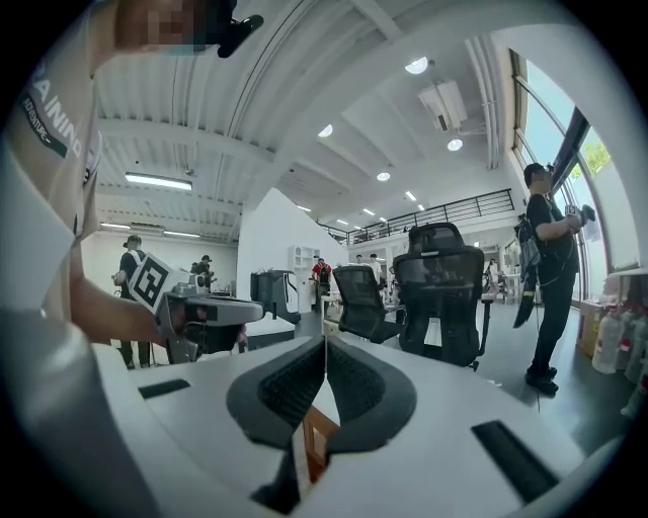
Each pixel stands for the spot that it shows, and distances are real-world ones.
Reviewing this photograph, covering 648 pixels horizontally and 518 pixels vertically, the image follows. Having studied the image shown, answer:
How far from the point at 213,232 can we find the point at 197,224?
53.1 centimetres

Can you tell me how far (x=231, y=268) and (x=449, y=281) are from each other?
5.312 metres

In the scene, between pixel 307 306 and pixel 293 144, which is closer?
pixel 293 144

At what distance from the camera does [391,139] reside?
4204 mm

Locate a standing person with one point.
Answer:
(552,284)

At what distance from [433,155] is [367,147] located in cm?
268.6

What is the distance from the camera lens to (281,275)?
109.12 inches

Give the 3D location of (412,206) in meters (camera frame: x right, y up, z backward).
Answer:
(3.554, 2.249, -5.676)

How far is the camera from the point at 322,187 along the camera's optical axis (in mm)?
6806

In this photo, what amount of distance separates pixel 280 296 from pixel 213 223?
3.461 metres

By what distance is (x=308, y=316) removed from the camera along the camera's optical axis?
347.9 cm

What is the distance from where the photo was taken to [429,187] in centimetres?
493.8

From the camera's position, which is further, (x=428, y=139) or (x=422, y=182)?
(x=422, y=182)

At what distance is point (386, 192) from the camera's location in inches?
242.45

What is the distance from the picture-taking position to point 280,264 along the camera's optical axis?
152.22 inches

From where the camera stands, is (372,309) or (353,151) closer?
(372,309)

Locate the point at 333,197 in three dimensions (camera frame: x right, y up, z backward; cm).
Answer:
(32.8, 324.7, -749.8)

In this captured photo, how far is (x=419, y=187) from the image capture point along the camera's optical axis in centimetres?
521.0
